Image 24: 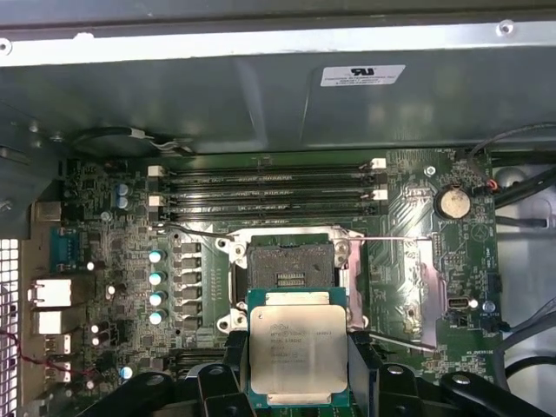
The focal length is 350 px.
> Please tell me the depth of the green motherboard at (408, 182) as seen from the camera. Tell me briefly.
Its depth is about 23.9 cm.
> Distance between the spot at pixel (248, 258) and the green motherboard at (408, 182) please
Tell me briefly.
Close to 12.2 cm.
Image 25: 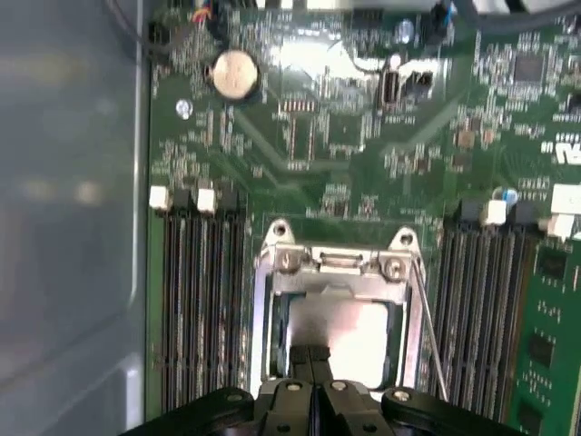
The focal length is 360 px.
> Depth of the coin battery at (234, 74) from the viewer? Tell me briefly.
About 15.3 cm.
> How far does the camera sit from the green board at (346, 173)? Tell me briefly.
Somewhere near 15.9 cm.
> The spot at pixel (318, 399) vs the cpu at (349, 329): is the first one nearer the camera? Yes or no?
yes
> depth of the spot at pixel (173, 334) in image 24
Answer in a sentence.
The camera is 23.6 cm from the spot at pixel (173, 334) in image 24.
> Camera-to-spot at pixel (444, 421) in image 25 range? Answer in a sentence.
The camera is 9.5 cm from the spot at pixel (444, 421) in image 25.
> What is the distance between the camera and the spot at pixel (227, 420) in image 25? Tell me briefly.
9.9 cm.
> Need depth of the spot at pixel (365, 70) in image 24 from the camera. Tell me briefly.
It's roughly 13.0 cm from the lens.
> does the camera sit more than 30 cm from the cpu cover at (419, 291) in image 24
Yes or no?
no
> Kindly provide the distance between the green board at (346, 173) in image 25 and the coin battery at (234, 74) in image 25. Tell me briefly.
They're about 6.4 cm apart.
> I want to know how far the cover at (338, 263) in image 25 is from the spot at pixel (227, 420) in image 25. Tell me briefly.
Close to 7.8 cm.
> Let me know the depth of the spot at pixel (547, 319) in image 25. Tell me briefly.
It's 13.8 cm away.
